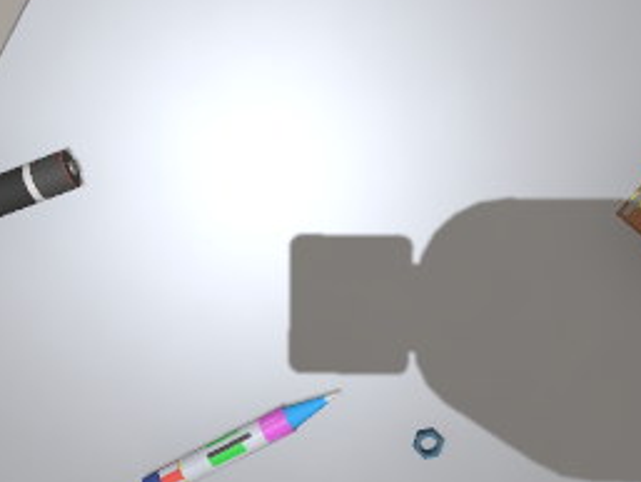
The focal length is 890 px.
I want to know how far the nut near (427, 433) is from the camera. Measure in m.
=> 0.42 meters from the camera.
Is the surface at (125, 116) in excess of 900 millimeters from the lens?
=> no
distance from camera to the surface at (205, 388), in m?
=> Close to 0.43 meters.
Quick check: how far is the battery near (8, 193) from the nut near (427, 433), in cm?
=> About 22 centimeters.
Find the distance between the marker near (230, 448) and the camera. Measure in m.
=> Somewhere near 0.42 meters.
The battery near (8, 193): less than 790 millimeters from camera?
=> yes
